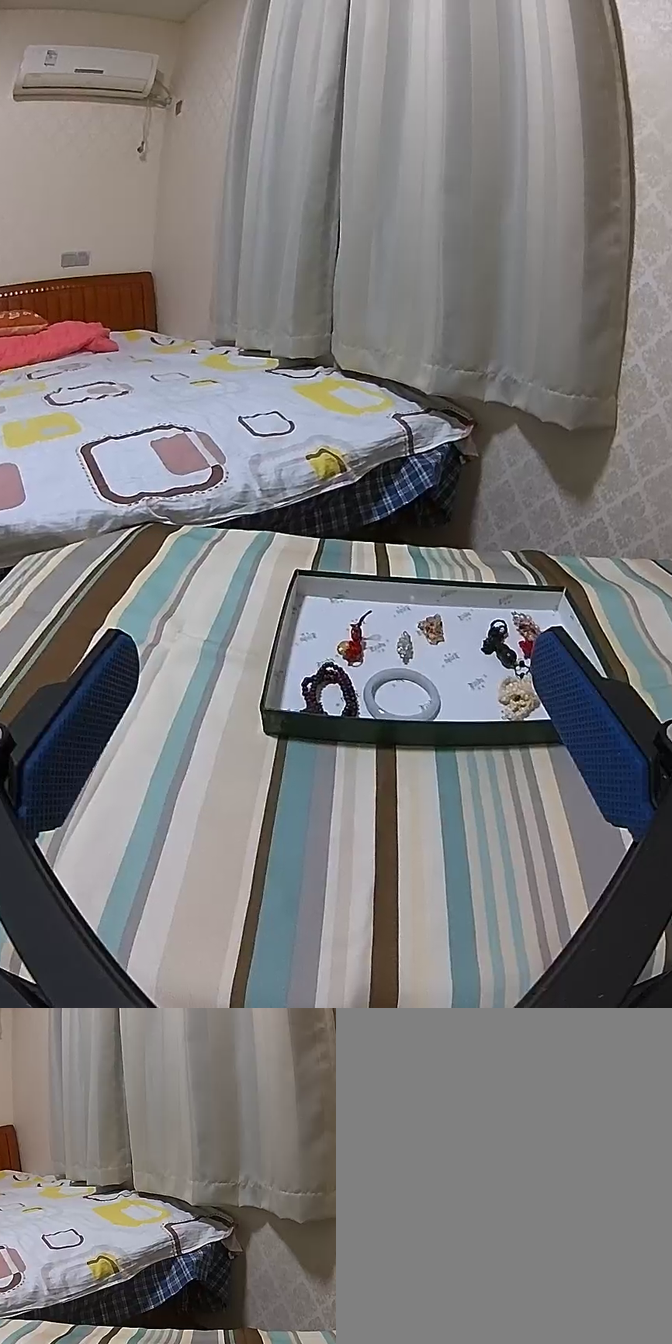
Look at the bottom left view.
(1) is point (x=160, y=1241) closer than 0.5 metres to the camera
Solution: no
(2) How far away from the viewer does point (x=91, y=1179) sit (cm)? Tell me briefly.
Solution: Point (x=91, y=1179) sits 163.3 centimetres from the camera.
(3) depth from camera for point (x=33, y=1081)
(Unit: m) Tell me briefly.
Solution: The distance from the camera to point (x=33, y=1081) is 2.573 metres.
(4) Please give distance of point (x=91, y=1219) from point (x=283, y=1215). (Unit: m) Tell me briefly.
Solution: The actual distance between point (x=91, y=1219) and point (x=283, y=1215) is close to 0.597 metres.
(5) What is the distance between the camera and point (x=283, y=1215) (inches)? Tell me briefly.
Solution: In this image, the depth of point (x=283, y=1215) is roughly 38.3 inches.
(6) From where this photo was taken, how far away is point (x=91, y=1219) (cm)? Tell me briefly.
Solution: The camera sees point (x=91, y=1219) at a depth of 120.2 centimetres.
